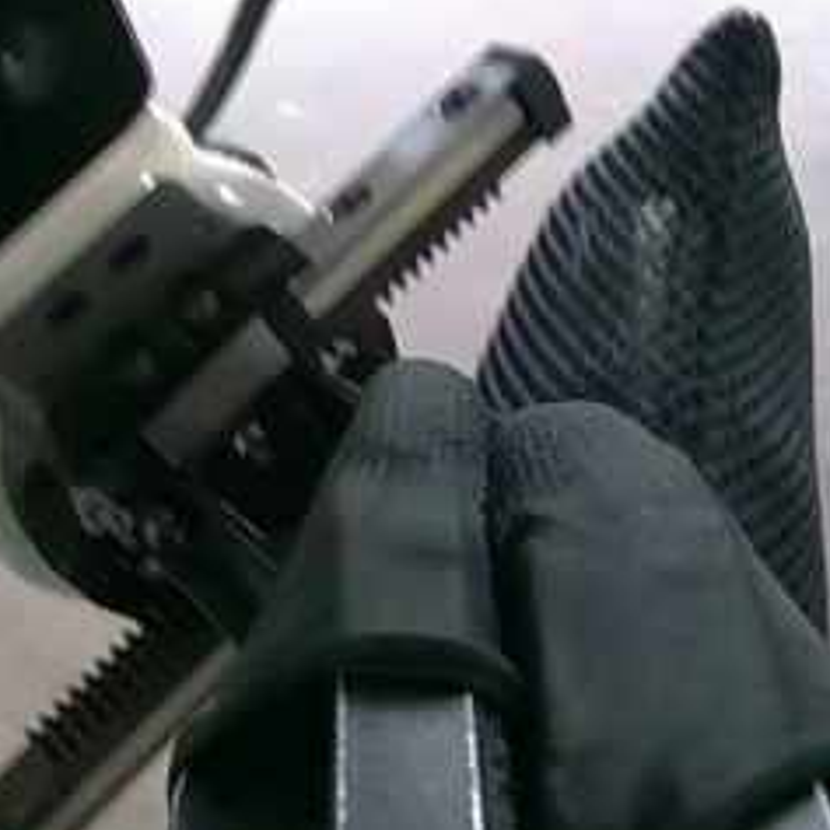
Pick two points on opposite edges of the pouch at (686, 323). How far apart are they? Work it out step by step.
True span ≈ 4.8 cm
Edge pixels: (493, 333), (811, 317)
Apparent span = sqrt((811 - 493)^2 + (333 - 317)^2) = 318 px
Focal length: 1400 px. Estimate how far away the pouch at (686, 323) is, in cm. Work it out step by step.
Depth = focal length * true span / apparent span = 1400 * 4.8 / 318 = 21.1 cm
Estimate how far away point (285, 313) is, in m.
0.158
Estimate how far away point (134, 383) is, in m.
0.158
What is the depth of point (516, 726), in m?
0.063
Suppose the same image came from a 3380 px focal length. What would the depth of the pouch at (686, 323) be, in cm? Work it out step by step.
Depth = focal length * true span / apparent span = 3380 * 4.8 / 318 = 51.0 cm
